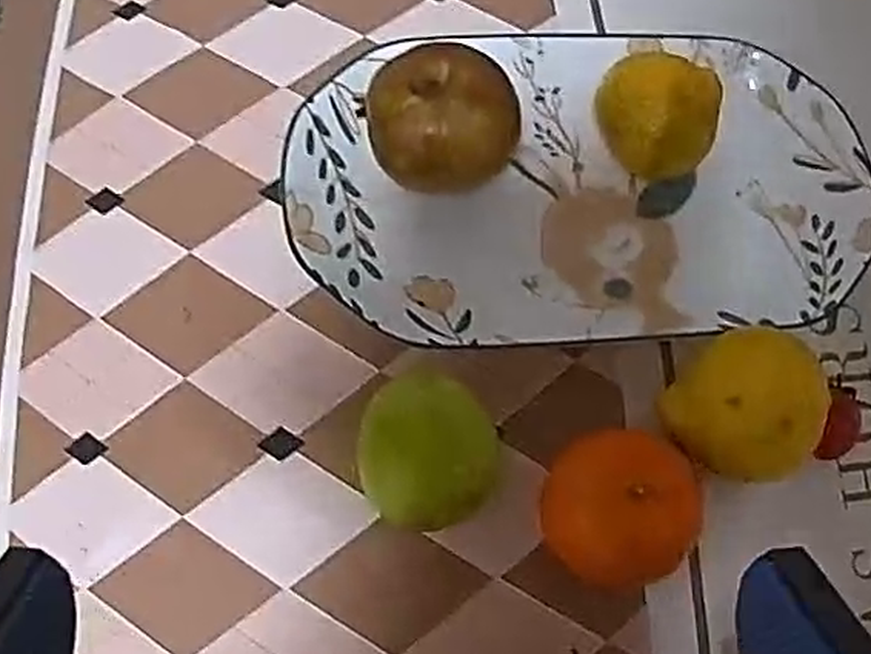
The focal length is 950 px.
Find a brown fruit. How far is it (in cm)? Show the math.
Pixel: (443, 114)
Endpoints: (366, 128), (519, 107)
Apparent size = sqrt((519 - 366)**2 + (128 - 107)**2) = 154 px
Real size ~ 6.4 cm
Distance = focal length * real size / apparent size = 950 * 6.4 / 154 = 39.5 cm
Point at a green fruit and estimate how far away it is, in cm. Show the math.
Pixel: (428, 450)
Endpoints: (385, 382), (463, 519)
Apparent size = sqrt((463 - 385)**2 + (519 - 382)**2) = 158 px
Real size ~ 5.9 cm
Distance = focal length * real size / apparent size = 950 * 5.9 / 158 = 35.5 cm
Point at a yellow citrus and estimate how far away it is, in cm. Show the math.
Pixel: (659, 110)
Endpoints: (637, 179), (673, 52)
Apparent size = sqrt((673 - 637)**2 + (179 - 52)**2) = 132 px
Real size ~ 5.9 cm
Distance = focal length * real size / apparent size = 950 * 5.9 / 132 = 42.5 cm
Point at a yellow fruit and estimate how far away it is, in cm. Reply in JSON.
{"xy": [748, 402], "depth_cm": 33.7}
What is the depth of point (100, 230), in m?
0.43
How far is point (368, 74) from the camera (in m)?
0.43
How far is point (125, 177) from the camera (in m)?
0.44
